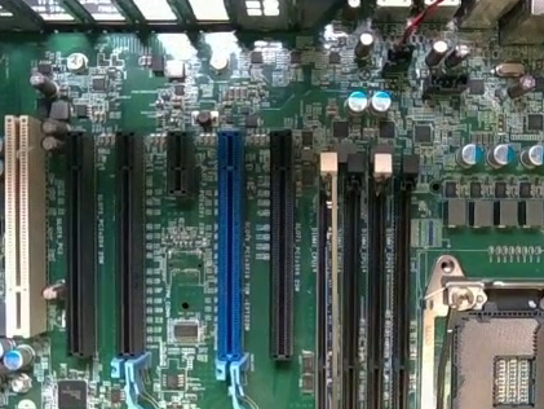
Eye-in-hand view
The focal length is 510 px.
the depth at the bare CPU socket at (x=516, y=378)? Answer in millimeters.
about 199 millimeters
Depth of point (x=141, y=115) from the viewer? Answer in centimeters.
about 21.5 centimeters
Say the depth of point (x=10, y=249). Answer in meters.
about 0.198 meters
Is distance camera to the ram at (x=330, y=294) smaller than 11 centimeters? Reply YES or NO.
NO
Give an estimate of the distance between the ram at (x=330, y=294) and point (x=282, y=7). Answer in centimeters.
about 11.1 centimeters
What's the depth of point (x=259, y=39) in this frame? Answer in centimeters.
about 21.5 centimeters
